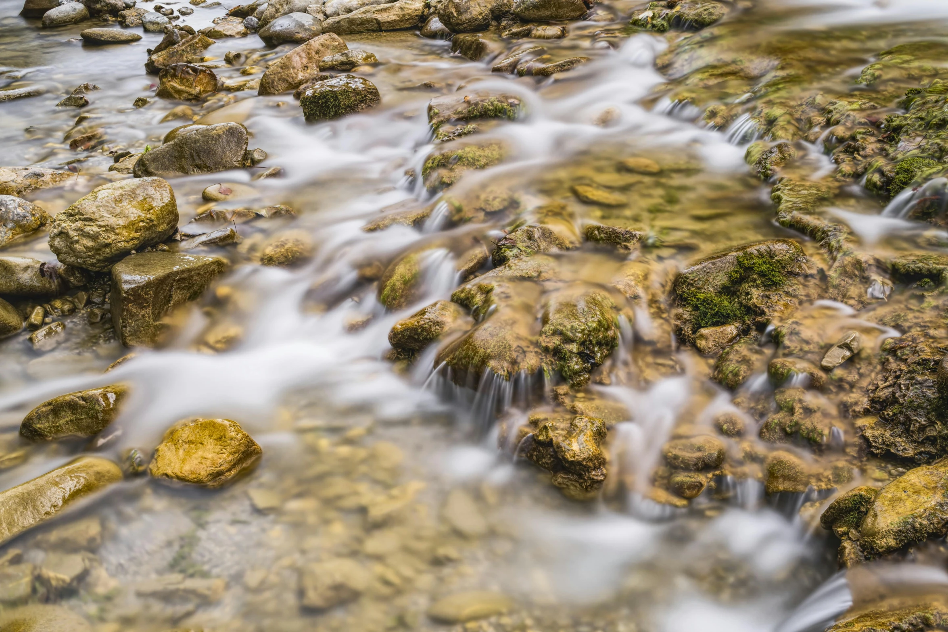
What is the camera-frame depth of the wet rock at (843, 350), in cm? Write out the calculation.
Edge pixels: (823, 368), (860, 334)
True span parallel to the image plane ≈ 35.5 cm
Span in the image = √((860 - 823)² + (368 - 334)²) = 50 px
Focal length ≈ 580 px
Distance from the camera = focal length × true span / span in the image = 580 × 35.5 / 50 = 411.8 cm
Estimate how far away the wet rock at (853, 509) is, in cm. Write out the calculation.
Edge pixels: (860, 486), (838, 537)
True span parallel to the image plane ≈ 32.1 cm
Span in the image = √((860 - 838)² + (537 - 486)²) = 56 px
Distance from the camera = focal length × true span / span in the image = 580 × 32.1 / 56 = 332.5 cm
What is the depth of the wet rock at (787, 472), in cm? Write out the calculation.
Edge pixels: (766, 472), (808, 472)
True span parallel to the image plane ≈ 27.4 cm
Span in the image = 808 - 766 = 42 px
Distance from the camera = focal length × true span / span in the image = 580 × 27.4 / 42 = 378.4 cm
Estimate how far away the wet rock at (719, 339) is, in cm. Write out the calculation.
Edge pixels: (694, 342), (738, 335)
True span parallel to the image plane ≈ 36.1 cm
Span in the image = √((738 - 694)² + (342 - 335)²) = 45 px
Distance from the camera = focal length × true span / span in the image = 580 × 36.1 / 45 = 465.3 cm
